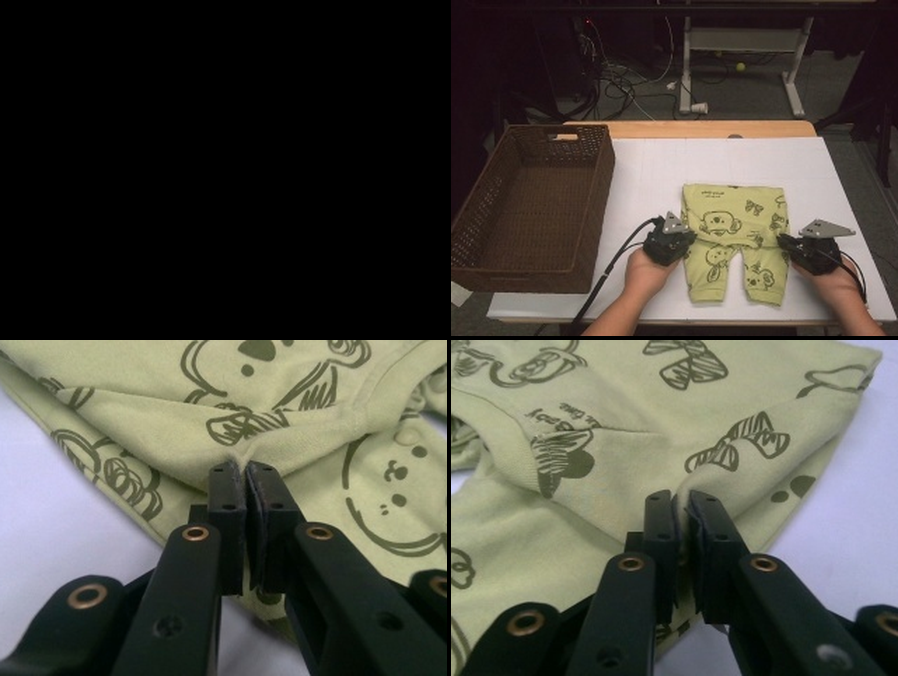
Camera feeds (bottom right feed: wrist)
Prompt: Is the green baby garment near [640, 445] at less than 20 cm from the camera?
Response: yes

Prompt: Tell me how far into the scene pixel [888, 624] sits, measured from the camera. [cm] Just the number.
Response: 6.1

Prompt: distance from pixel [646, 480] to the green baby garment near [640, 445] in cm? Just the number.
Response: 1.5

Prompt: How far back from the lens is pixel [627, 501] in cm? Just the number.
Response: 10.2

